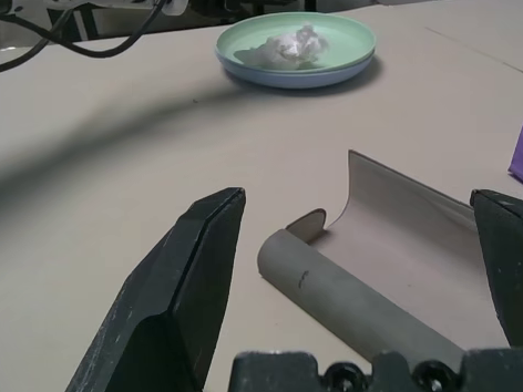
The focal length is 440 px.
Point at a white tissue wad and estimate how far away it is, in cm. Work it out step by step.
Position in the image: (299, 49)
Opposite edges: (249, 66), (324, 38)
Apparent size = √((324 - 249)² + (66 - 38)²) = 80 px
Actual size ≈ 8.7 cm
Distance from the camera = focal length × actual size / apparent size = 440 × 8.7 / 80 = 47.8 cm
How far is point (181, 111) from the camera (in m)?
0.417
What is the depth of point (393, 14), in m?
0.723
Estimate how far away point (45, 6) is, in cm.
29.3
